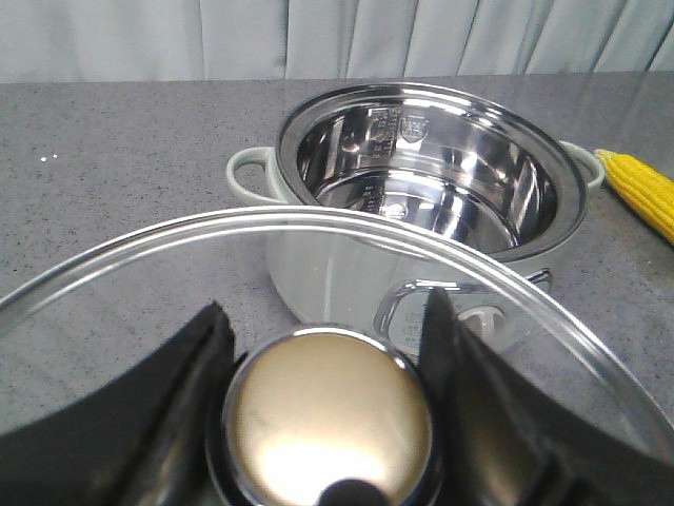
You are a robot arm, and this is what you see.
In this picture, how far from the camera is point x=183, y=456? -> 85 mm
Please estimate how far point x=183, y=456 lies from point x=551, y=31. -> 907 mm
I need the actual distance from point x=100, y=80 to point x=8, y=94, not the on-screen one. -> 109 mm
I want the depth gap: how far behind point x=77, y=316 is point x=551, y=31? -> 426 mm
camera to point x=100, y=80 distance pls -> 697 mm
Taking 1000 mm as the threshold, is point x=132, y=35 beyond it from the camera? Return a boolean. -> False
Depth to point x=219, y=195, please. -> 544 mm
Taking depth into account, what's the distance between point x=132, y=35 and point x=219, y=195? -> 283 mm
